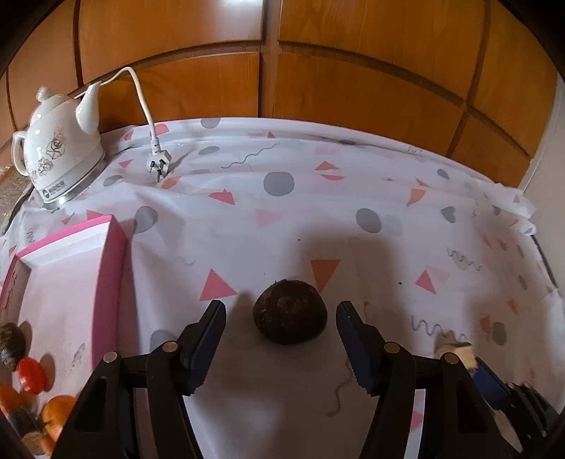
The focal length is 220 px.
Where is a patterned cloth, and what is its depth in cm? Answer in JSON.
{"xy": [388, 198], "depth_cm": 22.8}
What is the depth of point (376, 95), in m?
0.270
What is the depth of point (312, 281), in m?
0.163
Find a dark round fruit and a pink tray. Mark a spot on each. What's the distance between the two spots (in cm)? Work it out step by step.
Dark round fruit: at (290, 321), depth ~ 11.9 cm
Pink tray: at (106, 268), depth ~ 11.7 cm
Difference across the image ~ 13.1 cm
Depth difference = 11.9 - 11.7 = 0.2 cm
Distance = sqrt(difference across the image**2 + depth difference**2) = sqrt(13.1**2 + 0.2**2) = 13.1 cm
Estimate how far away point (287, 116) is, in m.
0.313
